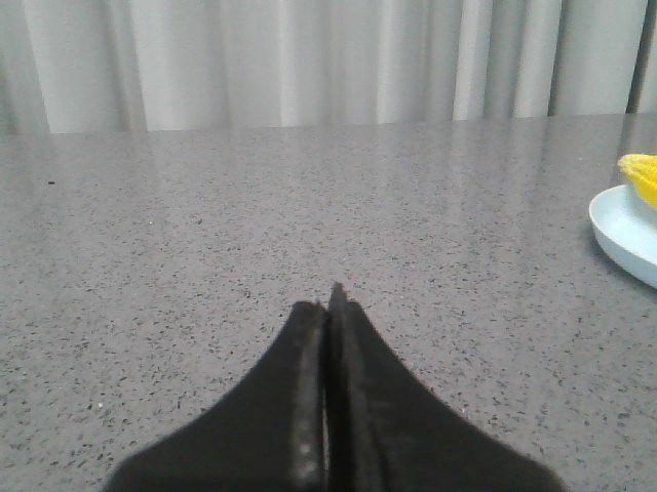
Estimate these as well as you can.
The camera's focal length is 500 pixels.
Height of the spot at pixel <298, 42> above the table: 105 millimeters.
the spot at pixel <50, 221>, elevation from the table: 0 millimeters.
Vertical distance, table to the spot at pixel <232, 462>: 106 millimeters.
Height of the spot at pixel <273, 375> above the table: 99 millimeters.
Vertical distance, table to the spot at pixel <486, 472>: 104 millimeters.
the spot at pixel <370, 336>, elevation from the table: 94 millimeters.
